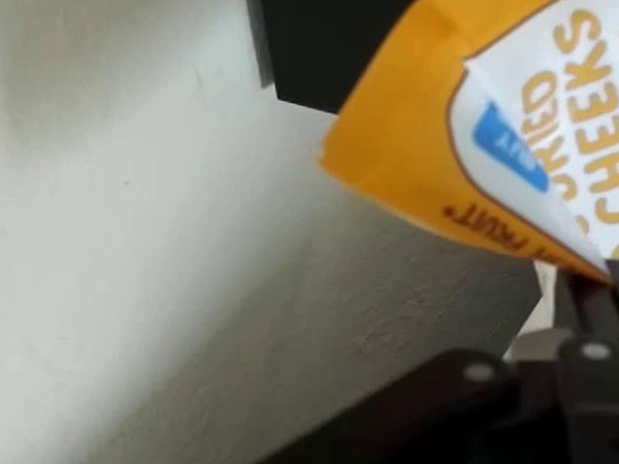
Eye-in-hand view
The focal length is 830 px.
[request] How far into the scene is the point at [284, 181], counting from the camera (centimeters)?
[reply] 45.8 centimeters
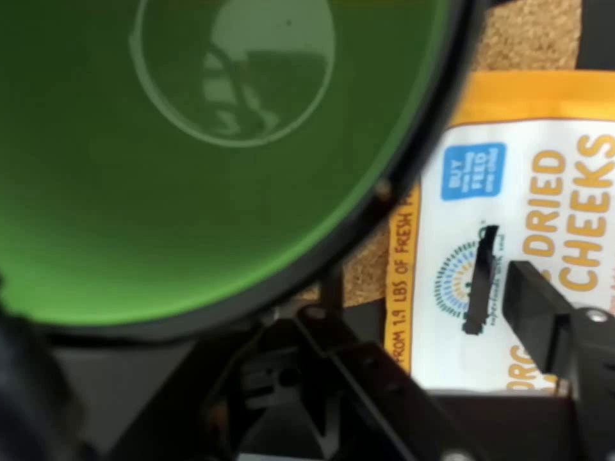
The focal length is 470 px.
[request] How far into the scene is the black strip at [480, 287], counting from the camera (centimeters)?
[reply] 16.7 centimeters
